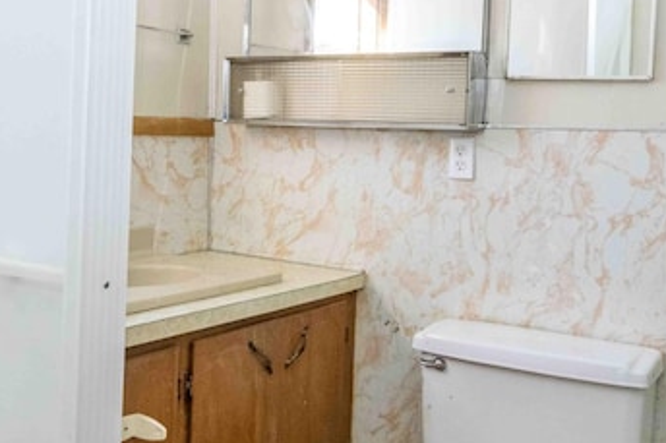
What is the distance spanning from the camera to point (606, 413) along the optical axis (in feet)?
6.89

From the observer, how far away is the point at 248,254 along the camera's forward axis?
2805 millimetres

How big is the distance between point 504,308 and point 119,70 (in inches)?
53.7

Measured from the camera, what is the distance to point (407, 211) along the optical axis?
2.55 metres

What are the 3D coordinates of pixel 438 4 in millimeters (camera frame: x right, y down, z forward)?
(273, -565, 2444)

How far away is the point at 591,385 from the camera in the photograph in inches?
82.9

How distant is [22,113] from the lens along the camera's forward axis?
1.45 m

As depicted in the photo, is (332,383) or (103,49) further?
(332,383)

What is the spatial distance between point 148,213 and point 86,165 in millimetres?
1269

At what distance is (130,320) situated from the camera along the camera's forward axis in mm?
1843

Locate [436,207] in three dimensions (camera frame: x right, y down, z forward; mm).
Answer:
(272, -37, 2501)

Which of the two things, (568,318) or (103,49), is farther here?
(568,318)

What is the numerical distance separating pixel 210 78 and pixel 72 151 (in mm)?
1491

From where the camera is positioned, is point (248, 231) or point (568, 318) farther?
point (248, 231)

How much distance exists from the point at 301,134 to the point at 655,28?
3.24 ft

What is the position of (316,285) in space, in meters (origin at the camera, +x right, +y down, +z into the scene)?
(-0.04, 0.16, 2.40)

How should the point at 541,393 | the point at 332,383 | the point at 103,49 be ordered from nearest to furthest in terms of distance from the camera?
1. the point at 103,49
2. the point at 541,393
3. the point at 332,383

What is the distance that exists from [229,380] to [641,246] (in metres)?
1.01

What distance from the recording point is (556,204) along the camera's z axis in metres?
2.34

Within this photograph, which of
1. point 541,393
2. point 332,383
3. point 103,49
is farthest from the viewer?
point 332,383

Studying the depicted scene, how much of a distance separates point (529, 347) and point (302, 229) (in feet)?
2.58

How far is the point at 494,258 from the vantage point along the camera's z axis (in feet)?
7.99

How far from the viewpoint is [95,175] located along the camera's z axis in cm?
137
